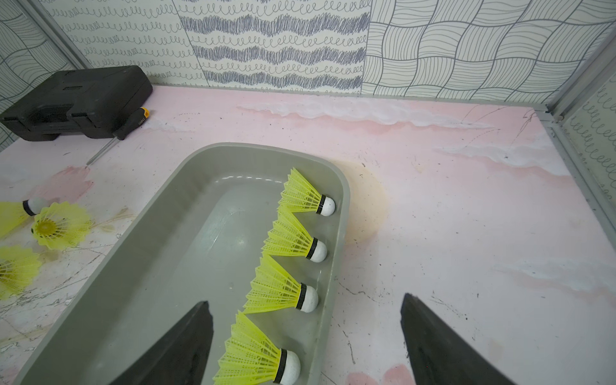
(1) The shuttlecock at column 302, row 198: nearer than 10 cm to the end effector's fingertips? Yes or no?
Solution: No
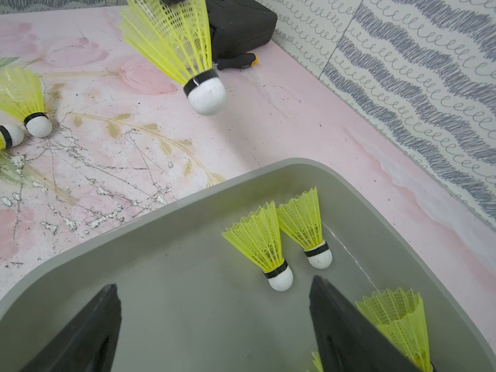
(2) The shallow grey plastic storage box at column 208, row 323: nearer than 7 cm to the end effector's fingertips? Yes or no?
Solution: No
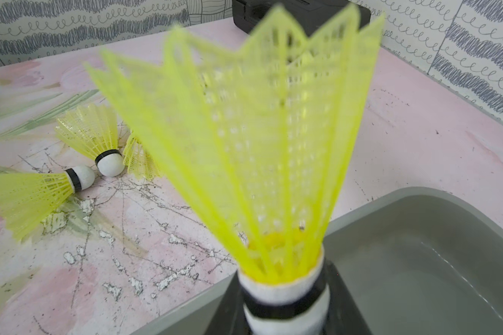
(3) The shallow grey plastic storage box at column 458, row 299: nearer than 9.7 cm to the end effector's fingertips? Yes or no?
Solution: No
